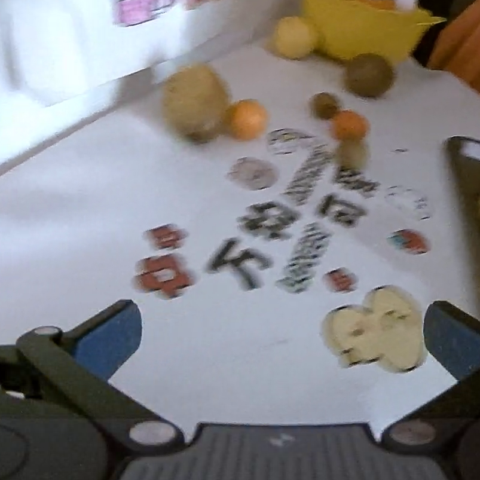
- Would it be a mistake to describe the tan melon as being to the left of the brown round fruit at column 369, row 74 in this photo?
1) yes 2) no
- 2)
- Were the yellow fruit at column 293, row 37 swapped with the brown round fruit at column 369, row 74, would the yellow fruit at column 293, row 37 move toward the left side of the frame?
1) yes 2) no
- 2)
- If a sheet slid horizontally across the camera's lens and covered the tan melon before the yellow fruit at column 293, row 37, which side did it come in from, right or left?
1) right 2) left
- 2)
